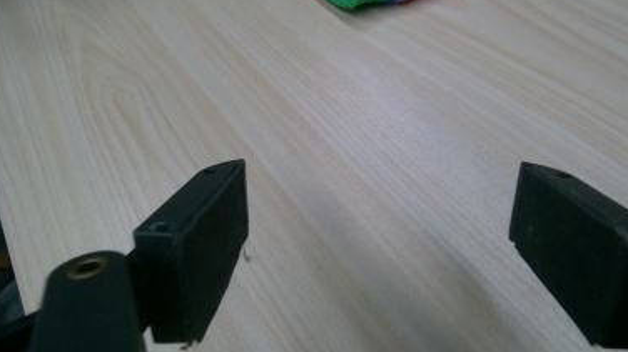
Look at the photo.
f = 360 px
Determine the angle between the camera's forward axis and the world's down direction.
30°
